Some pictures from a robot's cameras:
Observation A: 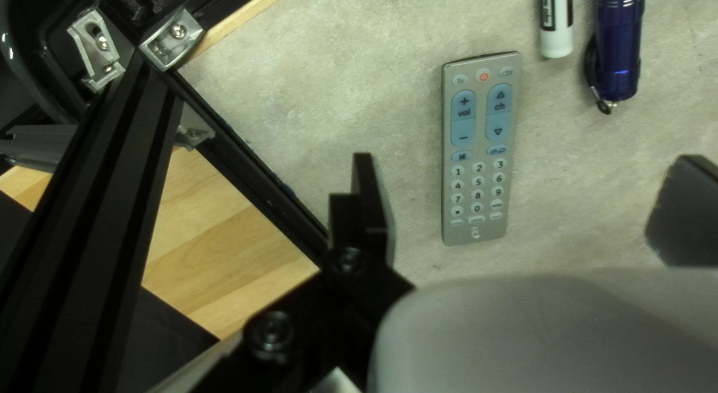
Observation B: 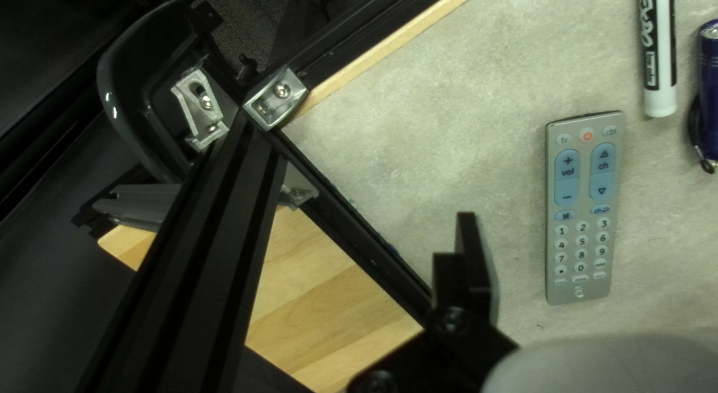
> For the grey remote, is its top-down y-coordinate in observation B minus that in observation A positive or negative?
positive
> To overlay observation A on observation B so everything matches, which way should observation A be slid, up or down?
down
